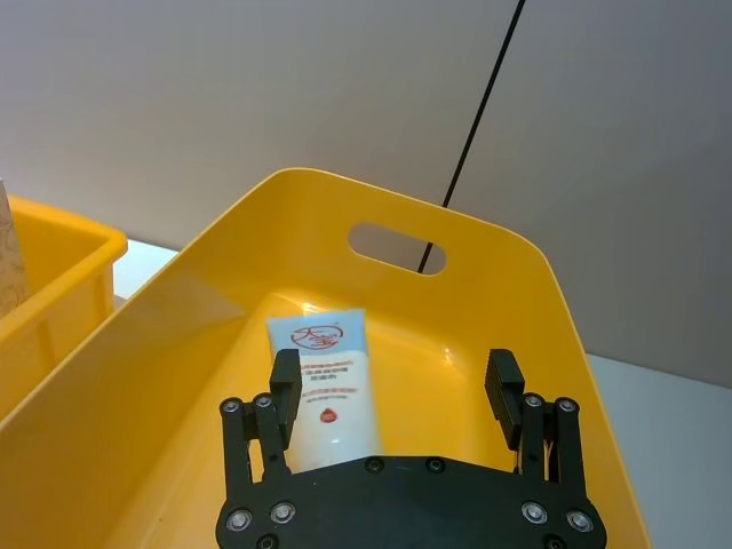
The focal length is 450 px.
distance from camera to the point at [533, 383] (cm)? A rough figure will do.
about 27 centimeters

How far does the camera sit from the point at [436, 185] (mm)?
about 362 millimeters

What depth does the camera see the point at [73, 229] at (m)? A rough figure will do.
about 0.28 meters

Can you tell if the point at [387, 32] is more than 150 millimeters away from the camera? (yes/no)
yes

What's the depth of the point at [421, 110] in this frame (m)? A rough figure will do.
about 0.33 meters

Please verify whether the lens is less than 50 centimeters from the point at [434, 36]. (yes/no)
yes

